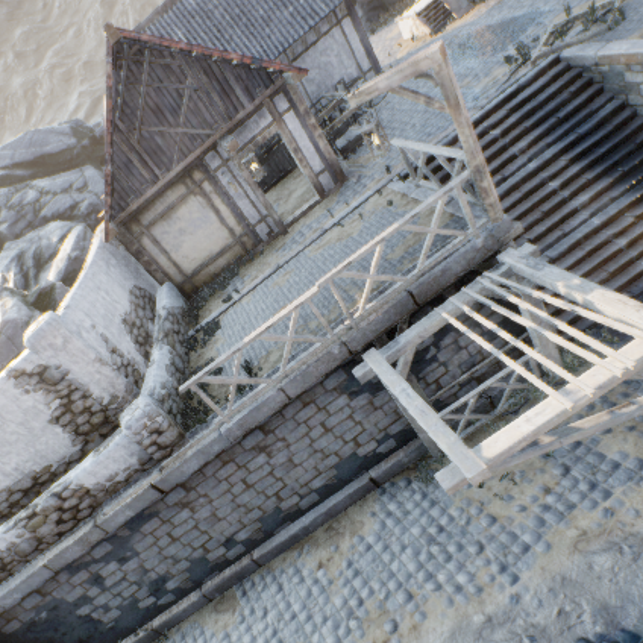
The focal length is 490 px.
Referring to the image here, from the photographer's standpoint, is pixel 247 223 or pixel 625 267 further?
pixel 247 223

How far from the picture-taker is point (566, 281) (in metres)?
7.56

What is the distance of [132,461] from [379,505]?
5095mm

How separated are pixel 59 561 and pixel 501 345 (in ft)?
32.3

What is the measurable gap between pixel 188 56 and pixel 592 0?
32.7 feet

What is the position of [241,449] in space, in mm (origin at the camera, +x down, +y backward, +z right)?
(2579, -9294, -1602)

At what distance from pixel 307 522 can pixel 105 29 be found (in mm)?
10918

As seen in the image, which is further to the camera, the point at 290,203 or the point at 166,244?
the point at 290,203

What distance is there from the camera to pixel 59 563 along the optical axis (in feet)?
28.7

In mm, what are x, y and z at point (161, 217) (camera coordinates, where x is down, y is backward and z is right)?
(-2656, -12807, -4251)

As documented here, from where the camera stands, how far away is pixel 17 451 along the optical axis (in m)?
8.89

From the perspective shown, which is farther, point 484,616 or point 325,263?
point 325,263

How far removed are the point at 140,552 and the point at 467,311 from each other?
7997 millimetres

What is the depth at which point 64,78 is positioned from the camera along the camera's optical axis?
6698 cm

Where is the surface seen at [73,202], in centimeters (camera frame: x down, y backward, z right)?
(-611, -2508, -1304)

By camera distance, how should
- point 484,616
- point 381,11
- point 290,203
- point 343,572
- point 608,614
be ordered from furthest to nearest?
point 381,11 > point 290,203 > point 343,572 > point 484,616 > point 608,614

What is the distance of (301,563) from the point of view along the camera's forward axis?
9.68 m

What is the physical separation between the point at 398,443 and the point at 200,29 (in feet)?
48.5

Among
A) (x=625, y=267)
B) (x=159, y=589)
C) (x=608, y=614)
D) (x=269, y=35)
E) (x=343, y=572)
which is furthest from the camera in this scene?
(x=269, y=35)

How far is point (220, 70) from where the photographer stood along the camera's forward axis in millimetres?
11868

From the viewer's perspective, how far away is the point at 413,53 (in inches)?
766

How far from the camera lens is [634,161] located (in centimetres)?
1147

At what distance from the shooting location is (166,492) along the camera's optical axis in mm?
9136
